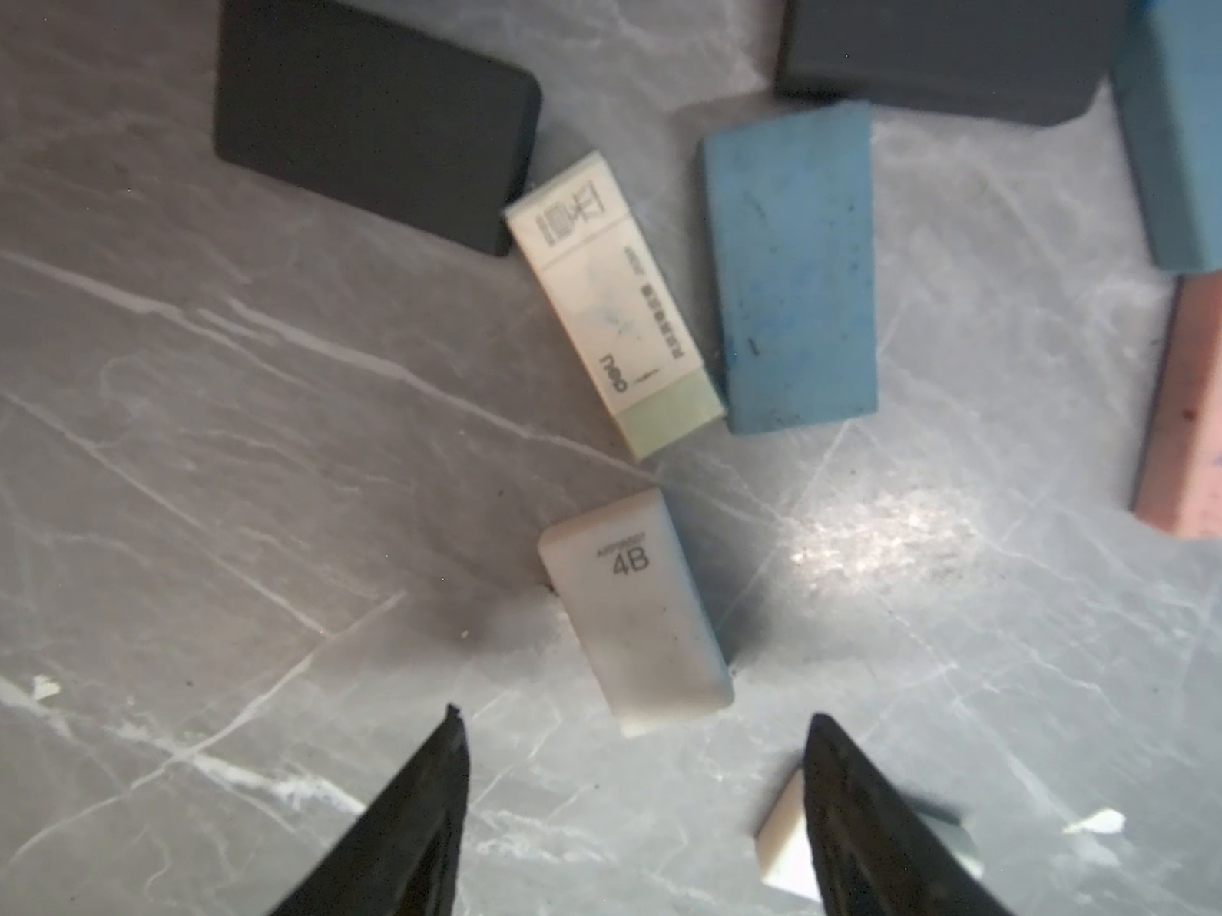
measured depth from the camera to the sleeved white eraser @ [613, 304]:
0.080 m.
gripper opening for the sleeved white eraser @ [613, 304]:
0.017 m.
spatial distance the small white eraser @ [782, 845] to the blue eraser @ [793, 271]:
0.114 m.
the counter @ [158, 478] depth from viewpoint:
0.104 m.
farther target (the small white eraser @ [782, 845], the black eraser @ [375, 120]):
The small white eraser.
